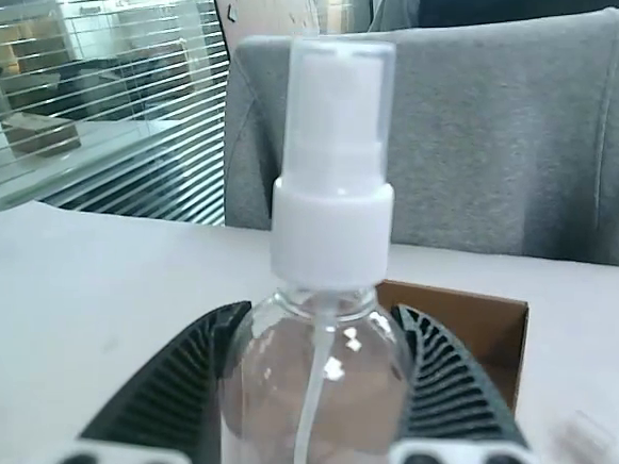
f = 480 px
What's the distance between pixel (332, 219) and pixel (173, 277) (millimeters)?
about 409 mm
Has pixel (536, 102) got more than 200 mm of space between it and the camera? Write 1 for yes and 0 for no.
1
From this vantage point, how far off is pixel (173, 277) (millimeters)?
about 471 mm
Pixel (595, 458): less than 100 mm from camera? Write 1 for yes and 0 for no.
0
Tell me the distance between pixel (618, 224) and pixel (536, 102). Report lengths in millimeters.
about 124 mm
